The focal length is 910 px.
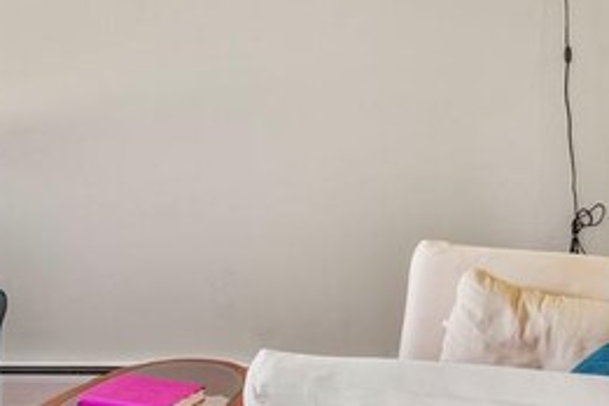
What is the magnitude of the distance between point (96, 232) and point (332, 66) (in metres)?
1.10

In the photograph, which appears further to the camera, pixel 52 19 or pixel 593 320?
pixel 52 19

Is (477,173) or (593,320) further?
(477,173)

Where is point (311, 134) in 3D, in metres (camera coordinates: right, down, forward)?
(0.02, -0.26, 3.43)

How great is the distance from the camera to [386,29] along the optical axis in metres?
3.40

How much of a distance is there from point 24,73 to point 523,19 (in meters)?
1.89

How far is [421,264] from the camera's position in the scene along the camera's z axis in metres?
2.58

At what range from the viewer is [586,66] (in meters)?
3.45

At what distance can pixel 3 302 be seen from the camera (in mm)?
2918

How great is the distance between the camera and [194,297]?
11.4 ft

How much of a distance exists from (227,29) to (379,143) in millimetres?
718

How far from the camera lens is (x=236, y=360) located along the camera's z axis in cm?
351

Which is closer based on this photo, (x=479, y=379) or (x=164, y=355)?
(x=479, y=379)

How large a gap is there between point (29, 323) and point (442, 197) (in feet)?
5.41

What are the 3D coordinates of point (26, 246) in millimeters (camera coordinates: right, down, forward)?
(-1067, 165, 3425)

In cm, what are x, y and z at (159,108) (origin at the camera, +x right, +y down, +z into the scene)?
(-55, -36, 339)

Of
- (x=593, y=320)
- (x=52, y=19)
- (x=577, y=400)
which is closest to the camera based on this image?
(x=577, y=400)

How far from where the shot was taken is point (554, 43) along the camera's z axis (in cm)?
343

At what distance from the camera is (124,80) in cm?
337

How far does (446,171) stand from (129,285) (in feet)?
4.21

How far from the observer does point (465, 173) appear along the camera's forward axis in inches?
137

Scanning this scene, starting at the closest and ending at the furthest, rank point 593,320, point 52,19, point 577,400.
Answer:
point 577,400 → point 593,320 → point 52,19

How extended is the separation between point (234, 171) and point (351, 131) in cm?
47
